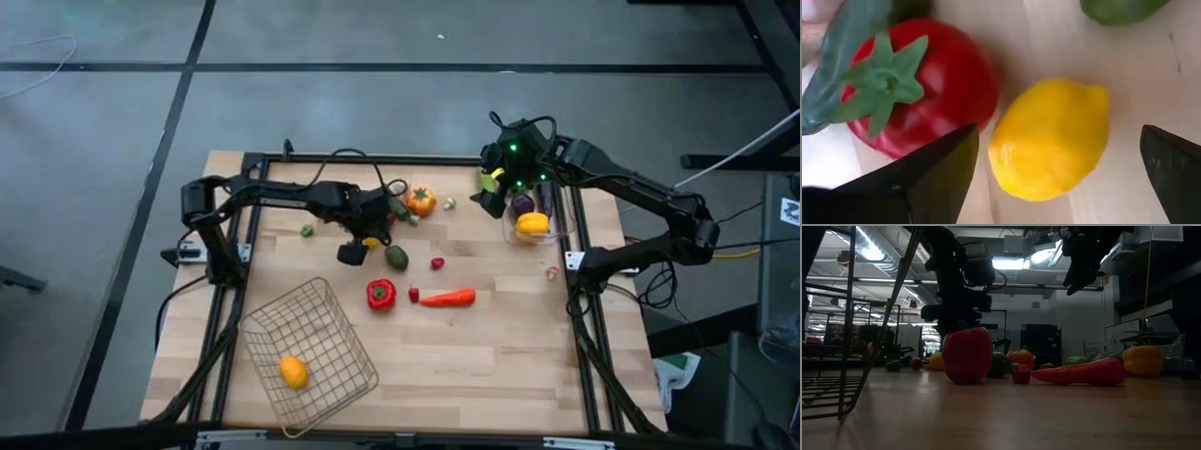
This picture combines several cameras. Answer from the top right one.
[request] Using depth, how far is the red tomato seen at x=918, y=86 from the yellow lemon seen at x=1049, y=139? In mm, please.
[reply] Roughly 58mm
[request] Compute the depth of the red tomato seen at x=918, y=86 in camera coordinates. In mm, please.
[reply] Roughly 110mm
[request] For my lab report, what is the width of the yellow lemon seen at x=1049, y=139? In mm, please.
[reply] Roughly 54mm
